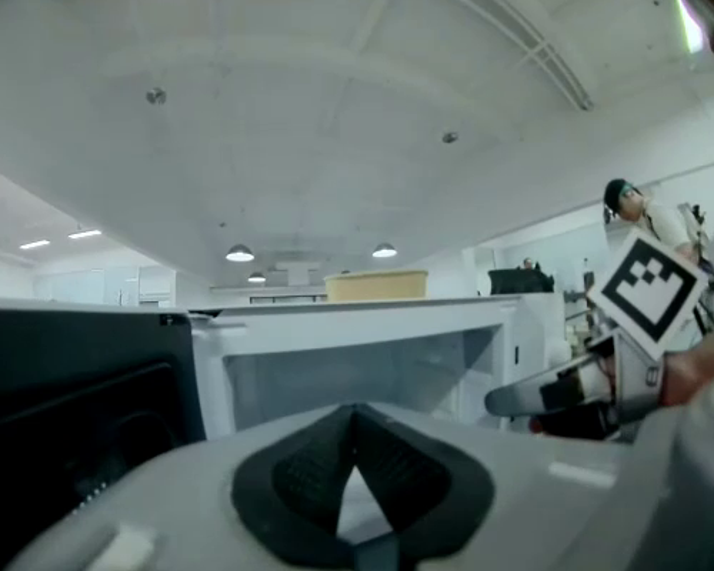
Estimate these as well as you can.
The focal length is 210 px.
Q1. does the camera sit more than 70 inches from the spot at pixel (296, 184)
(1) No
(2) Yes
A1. (2)

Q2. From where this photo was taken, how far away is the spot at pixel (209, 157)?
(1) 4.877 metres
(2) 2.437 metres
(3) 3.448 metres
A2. (2)

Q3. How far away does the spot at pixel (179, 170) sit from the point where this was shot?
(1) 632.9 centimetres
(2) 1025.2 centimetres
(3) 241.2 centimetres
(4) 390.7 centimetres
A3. (3)

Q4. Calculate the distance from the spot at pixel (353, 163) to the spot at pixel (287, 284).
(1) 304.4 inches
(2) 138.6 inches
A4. (2)

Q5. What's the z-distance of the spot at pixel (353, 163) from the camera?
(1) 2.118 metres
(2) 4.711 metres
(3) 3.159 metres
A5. (3)

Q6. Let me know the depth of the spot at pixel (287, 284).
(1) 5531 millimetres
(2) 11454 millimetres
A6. (1)

